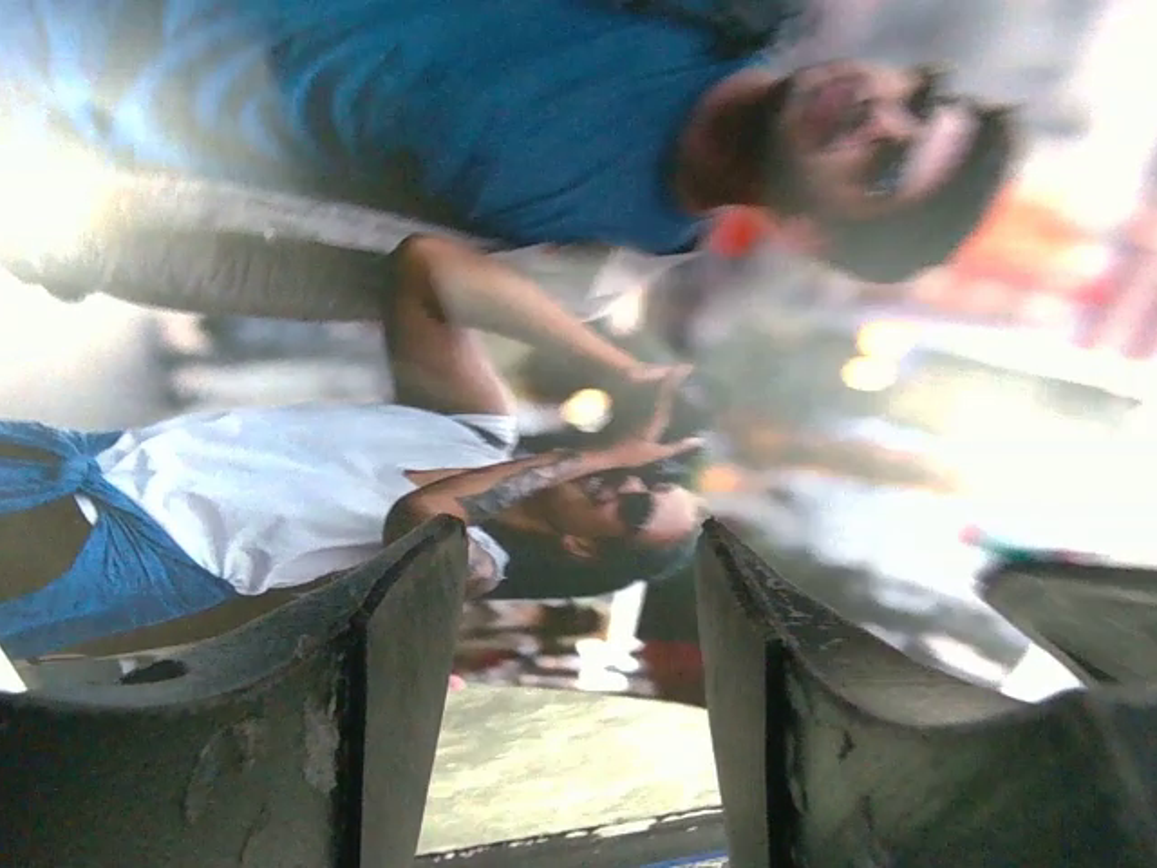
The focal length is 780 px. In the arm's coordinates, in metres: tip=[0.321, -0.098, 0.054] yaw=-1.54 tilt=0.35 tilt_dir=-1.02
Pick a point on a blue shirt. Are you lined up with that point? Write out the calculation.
Blue shirt: at (479, 116)
Where the gripper would land: (531, 408)
Gap right in the image ≈ -0.004 m
Gap up in the image ≈ 0.064 m
Image right, in the arm's axes = (cos(yaw), sin(yaw)) = (cos(-1.54), sin(-1.54)) = (0.031, -1.000)
Image up, in the arm's axes = (-sin(yaw), cos(yaw)) = (1.000, 0.031)
Move = gap right × image right + gap up × image up = -0.004 × (0.031, -1.000) + 0.064 × (1.000, 0.031) = (0.064, 0.006) m
New position = tip + move = (0.321, -0.098) + (0.064, 0.006) = (0.385, -0.092) m
Distance to move = √(0.064² + 0.006²) = 0.064 m
Lined up (within 0.02 m)? 0.064 ≥ 0.02, so no
